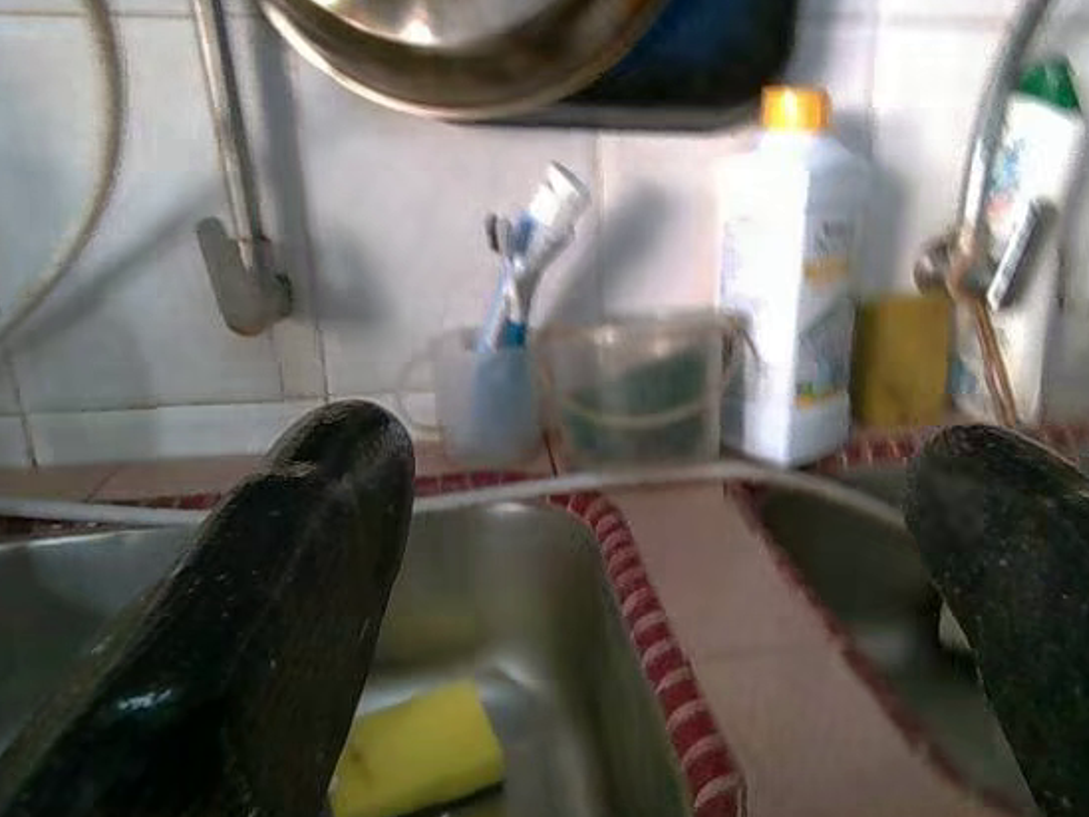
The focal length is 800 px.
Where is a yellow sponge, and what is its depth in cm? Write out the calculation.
Position in the image: (418, 752)
Opposite edges: (390, 706), (428, 807)
Apparent size = sqrt((428 - 390)^2 + (807 - 706)^2) = 108 px
True size ≈ 6.6 cm
Distance = focal length * true size / apparent size = 800 * 6.6 / 108 = 48.9 cm
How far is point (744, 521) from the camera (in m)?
0.439
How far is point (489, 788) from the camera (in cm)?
46.1
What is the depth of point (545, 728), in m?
0.480
